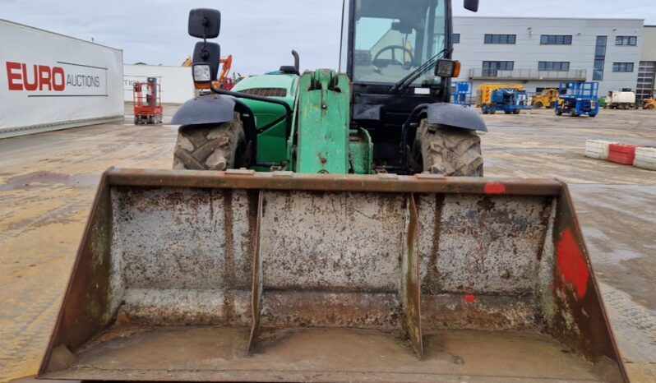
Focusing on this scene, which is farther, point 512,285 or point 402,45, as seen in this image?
point 402,45

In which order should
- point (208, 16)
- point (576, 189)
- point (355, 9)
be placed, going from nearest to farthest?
point (208, 16), point (355, 9), point (576, 189)

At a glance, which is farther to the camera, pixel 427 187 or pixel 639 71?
pixel 639 71

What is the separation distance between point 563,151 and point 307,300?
14.6m

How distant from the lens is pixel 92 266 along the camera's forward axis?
2660mm

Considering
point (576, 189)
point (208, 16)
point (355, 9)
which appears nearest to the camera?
point (208, 16)

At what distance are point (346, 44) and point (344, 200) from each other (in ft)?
8.50

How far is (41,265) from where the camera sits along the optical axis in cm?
454

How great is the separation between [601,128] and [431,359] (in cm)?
2818

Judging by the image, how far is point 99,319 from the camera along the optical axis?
8.86 feet

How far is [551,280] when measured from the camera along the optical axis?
2906 mm

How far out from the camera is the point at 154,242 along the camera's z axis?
3000mm

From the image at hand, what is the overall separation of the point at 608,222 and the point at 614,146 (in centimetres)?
745

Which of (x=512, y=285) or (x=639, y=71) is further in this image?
(x=639, y=71)

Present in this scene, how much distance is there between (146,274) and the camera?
300cm

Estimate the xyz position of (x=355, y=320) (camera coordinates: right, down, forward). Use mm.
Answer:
(152, 709, 2920)

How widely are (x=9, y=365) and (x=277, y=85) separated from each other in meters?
4.07

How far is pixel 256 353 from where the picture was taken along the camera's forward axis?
2547 millimetres

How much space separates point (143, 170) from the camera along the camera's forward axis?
9.32 ft

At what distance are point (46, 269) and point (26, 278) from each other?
236mm

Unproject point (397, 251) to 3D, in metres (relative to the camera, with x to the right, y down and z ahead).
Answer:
(0.40, 0.35, 3.04)

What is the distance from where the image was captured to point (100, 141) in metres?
15.1

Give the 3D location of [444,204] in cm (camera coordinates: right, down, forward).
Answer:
(65, 7, 298)
